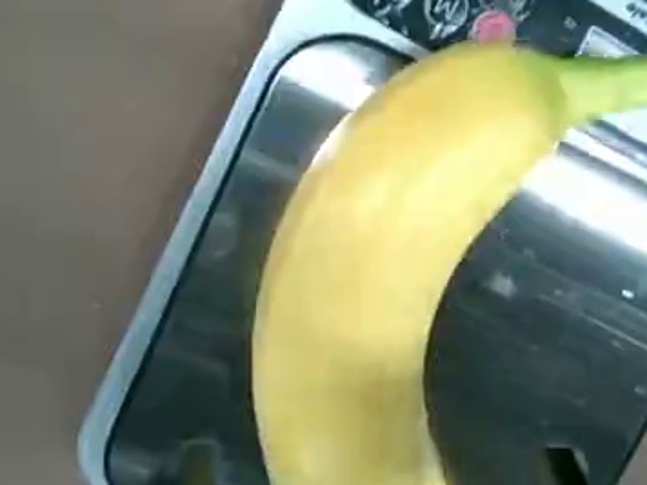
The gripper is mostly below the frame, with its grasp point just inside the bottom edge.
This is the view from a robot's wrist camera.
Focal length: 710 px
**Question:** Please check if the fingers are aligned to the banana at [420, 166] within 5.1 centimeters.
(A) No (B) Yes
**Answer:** (A) No

